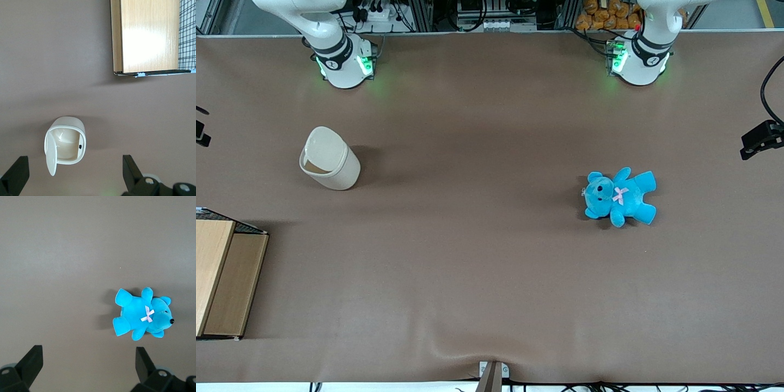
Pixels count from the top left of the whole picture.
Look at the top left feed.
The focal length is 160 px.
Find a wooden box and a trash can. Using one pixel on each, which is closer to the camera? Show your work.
Wooden box: pixel (147, 37), depth: about 44.4 cm
Trash can: pixel (66, 146), depth: about 58.3 cm
Compare the depths: 44.4 < 58.3
Closer to the camera: wooden box
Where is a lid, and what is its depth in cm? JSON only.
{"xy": [50, 154], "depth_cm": 49.9}
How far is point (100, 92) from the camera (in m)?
0.61
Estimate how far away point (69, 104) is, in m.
0.62
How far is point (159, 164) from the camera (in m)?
0.67
